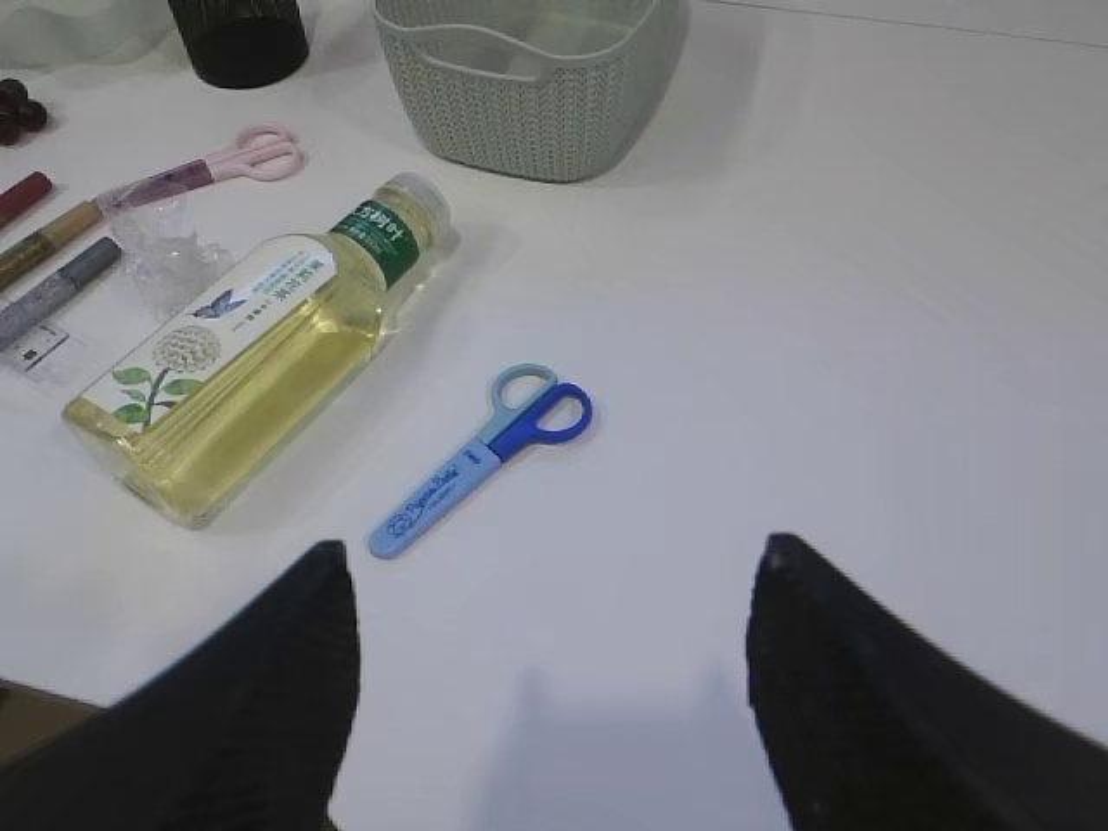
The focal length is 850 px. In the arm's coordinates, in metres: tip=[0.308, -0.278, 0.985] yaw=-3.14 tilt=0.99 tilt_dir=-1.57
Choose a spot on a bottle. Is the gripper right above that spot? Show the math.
Bottle: pixel (262, 371)
Going straight down, the gripper lands at: (535, 785)
Error right in the picture ≈ -0.119 m
Error up in the picture ≈ 0.162 m
Picture right, in the arm's axes = (cos(yaw), sin(yaw)) = (cos(-3.14), sin(-3.14)) = (-1.000, -0.002)
Picture up, in the arm's axes = (-sin(yaw), cos(yaw)) = (0.002, -1.000)
Move = error right · picture right + error up · picture up = -0.119 · (-1.000, -0.002) + 0.162 · (0.002, -1.000) = (0.119, -0.162) m
Target = tip + move = (0.308, -0.278) + (0.119, -0.162) = (0.427, -0.440) m
Distance to move = √(0.119² + (-0.162)²) = 0.201 m
Lined up (within 0.02 m)? 0.201 ≥ 0.02, so no
